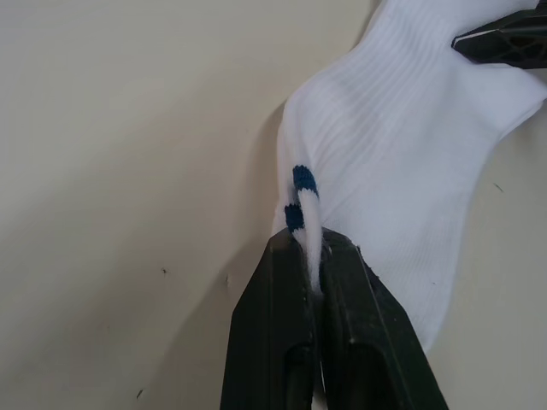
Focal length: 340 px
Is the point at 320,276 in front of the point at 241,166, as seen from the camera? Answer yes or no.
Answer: yes
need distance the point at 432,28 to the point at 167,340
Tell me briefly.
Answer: Around 0.172 m, point to point.
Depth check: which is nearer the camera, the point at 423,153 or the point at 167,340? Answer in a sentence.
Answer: The point at 167,340 is closest.
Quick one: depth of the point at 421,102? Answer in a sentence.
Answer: That's 0.139 m.
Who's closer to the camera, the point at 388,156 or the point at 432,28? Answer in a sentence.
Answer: It looks like the point at 388,156 is nearer.
